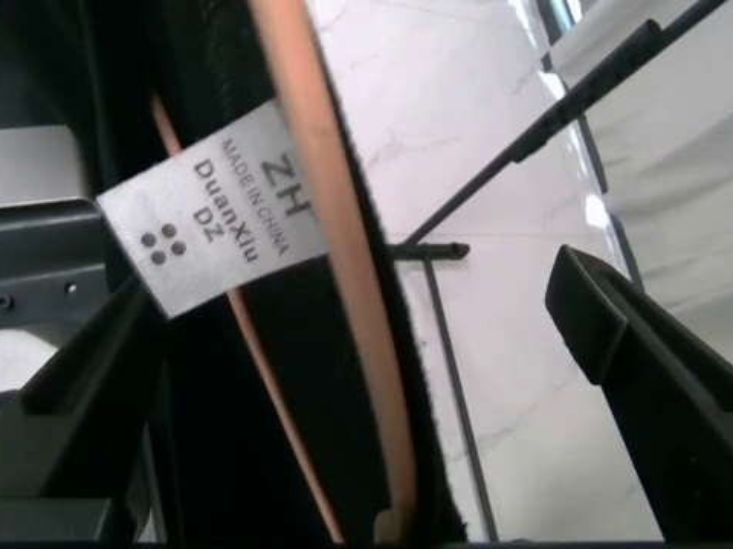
Prompt: Let me know the depth of the point at 686,49. Roughly is fine. Write numbers in words.
Response: five feet

Prompt: How far from the camera would you say the point at 532,170 is? Roughly is fine. Write numbers in words.
Response: five feet

Prompt: Tell me the distance between the camera and the point at 515,418. Roughly is fine. Write numbers in words.
Response: four feet

